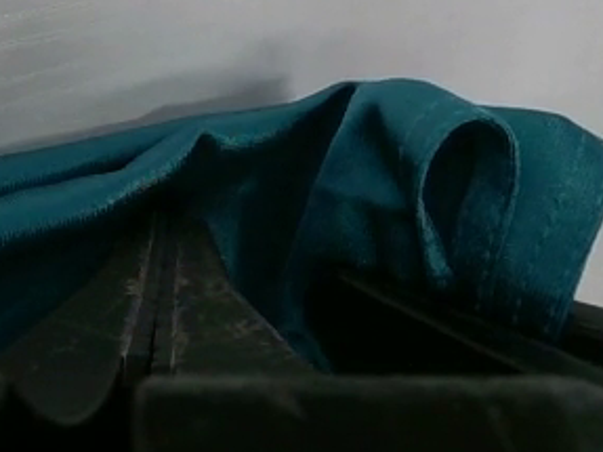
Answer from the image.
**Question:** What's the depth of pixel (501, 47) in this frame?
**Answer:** Around 25 cm

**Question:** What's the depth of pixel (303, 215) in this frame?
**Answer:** Around 15 cm

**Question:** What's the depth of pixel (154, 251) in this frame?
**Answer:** Around 12 cm

